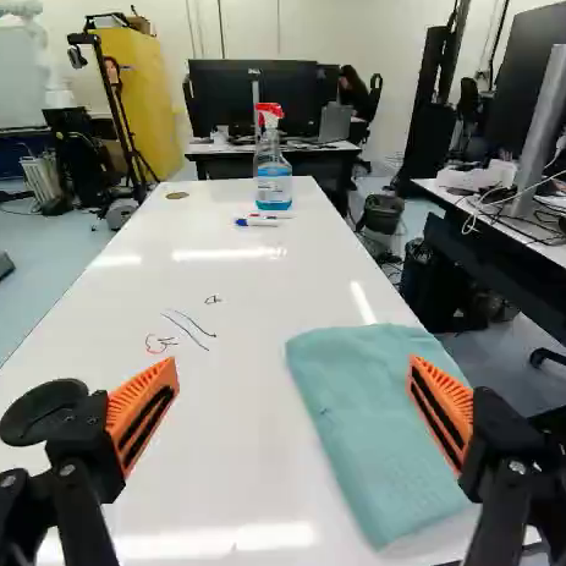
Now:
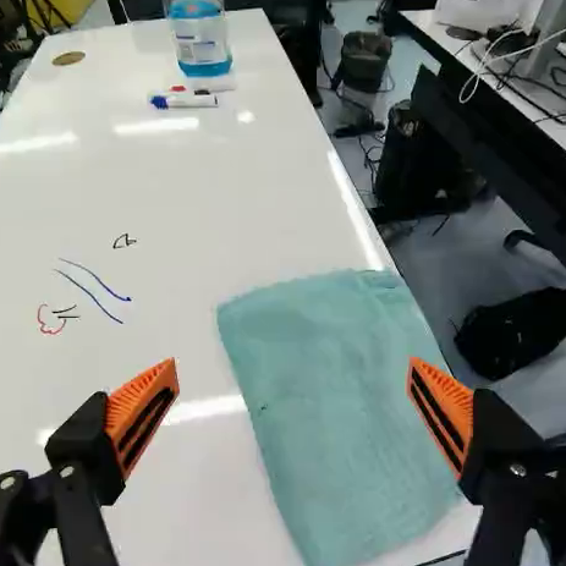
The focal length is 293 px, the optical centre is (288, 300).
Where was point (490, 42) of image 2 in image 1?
[481, 195]
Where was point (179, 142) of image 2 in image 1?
[254, 245]
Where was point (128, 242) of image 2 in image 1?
[216, 300]
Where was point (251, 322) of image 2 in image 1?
[313, 351]
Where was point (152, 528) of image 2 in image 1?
[228, 500]
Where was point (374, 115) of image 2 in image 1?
[392, 250]
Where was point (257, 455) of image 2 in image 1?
[319, 451]
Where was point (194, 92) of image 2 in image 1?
[267, 217]
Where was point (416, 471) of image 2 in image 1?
hidden
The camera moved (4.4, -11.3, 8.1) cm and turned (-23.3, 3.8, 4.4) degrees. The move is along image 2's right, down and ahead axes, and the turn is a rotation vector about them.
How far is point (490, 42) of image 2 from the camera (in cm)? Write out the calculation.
Same point in image 1: (481, 195)
Lens distortion: too large to triangulate
Depth by eye ≈ 67.1 cm
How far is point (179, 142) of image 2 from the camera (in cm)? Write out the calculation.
Same point in image 1: (254, 245)
Lens distortion: small
Corrected for the turn = (254, 245) rotated by (23.3, -3.8, -4.4) degrees = (216, 106)
Shift in x = 216 - 179 = 37 px
Pixels from centre = 216 - 288 = -72 px
Depth = (focal length * move right - pixels from centre * move ahead) / shift = (293 * 4.4 - (-72) * 8.1) / 37 = (1289.2 - (-583.2)) / 37 = 1872.4 / 37 = 50.6 cm
